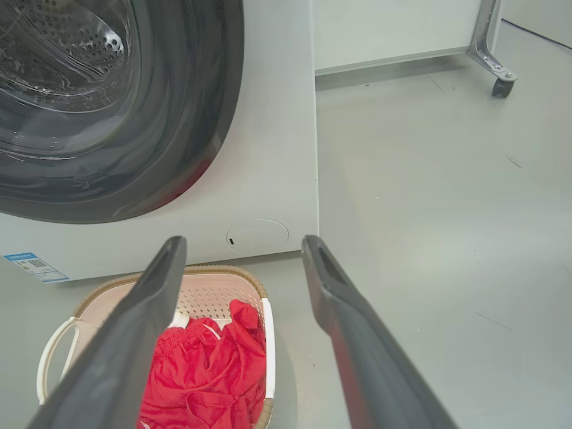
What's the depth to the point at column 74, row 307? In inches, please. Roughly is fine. 23 in
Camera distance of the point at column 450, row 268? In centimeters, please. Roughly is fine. 54 cm
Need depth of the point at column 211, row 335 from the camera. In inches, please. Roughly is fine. 17 in
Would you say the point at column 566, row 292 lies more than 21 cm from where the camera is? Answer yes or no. yes
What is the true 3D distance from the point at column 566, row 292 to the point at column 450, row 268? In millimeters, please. 171 mm
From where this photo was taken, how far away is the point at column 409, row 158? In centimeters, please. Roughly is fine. 75 cm
